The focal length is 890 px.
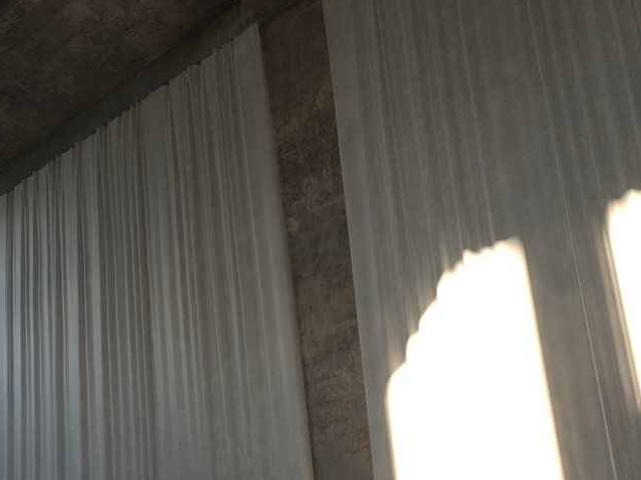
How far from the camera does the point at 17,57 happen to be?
13560mm

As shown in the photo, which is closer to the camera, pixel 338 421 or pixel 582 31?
pixel 582 31

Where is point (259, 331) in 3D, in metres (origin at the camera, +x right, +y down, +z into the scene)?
(-0.76, 1.14, 10.98)

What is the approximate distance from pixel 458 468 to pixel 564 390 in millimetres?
1296

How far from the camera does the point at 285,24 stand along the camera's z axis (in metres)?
12.2

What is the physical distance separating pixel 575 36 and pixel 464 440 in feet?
13.4

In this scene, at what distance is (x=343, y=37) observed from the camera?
11.2m

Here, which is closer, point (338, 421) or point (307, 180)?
point (338, 421)

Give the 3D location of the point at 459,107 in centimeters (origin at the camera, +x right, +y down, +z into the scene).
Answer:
(148, -139, 979)

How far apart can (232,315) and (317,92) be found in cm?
301

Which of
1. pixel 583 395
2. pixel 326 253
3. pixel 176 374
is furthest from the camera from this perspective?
pixel 176 374

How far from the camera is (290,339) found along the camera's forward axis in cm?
1053

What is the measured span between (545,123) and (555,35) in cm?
88

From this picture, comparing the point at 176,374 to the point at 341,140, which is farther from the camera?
the point at 176,374

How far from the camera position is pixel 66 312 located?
1373cm

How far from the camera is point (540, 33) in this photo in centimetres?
933

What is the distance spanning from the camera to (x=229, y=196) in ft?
38.9

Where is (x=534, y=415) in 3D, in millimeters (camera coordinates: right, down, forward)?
(2011, 1649, 8264)

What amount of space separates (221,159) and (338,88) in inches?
79.9

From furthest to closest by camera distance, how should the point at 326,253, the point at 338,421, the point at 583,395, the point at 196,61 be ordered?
the point at 196,61 → the point at 326,253 → the point at 338,421 → the point at 583,395

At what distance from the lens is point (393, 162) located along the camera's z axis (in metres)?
10.2

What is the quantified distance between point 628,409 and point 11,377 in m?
10.3

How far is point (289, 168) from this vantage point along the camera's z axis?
11489 millimetres
